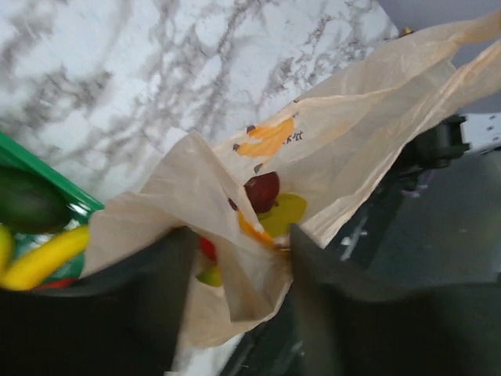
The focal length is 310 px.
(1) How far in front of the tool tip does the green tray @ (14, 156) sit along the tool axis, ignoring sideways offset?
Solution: 6.1 inches.
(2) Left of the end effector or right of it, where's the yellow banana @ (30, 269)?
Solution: Left.
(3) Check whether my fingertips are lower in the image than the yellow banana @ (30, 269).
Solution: No.
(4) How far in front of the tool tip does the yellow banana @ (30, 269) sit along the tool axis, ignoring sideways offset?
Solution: 2.3 inches.
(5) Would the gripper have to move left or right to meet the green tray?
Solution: Left.
